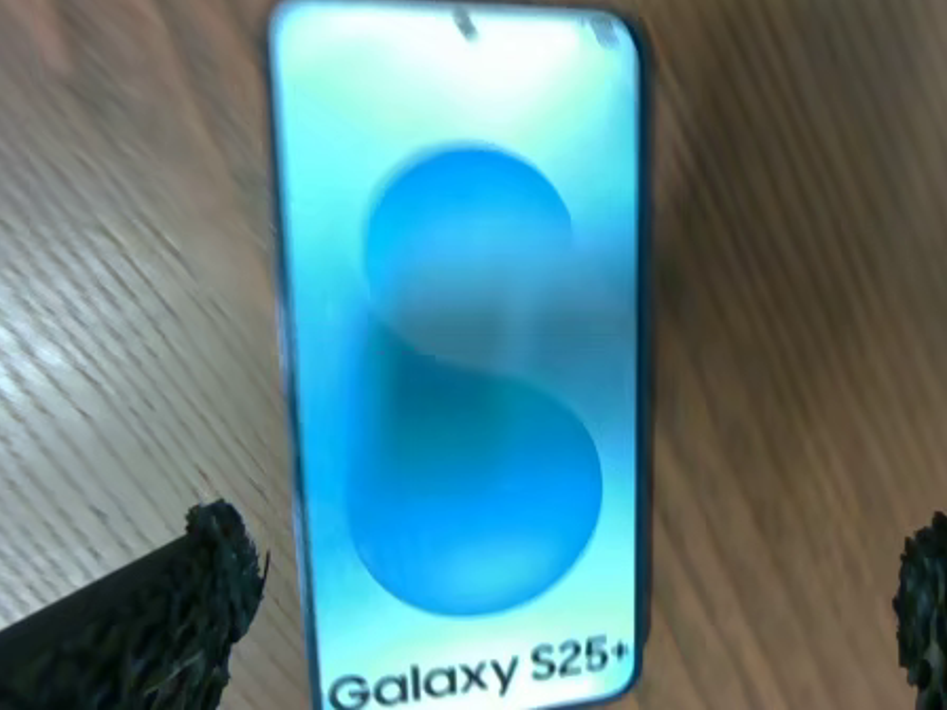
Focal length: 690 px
### Left or right of the claw is the phone at (459, 106)? Reply in plain English.
Confirmed: left.

### From the camera's perspective on the wrist, up or down to point at the phone at (459, 106)? Reply in plain English.
Up, in the camera frame.

### How far should the end effector advance along its axis to be level with the phone at (459, 106)? Reply in plain English.
Roughly 7.4 cm ahead of the tips.

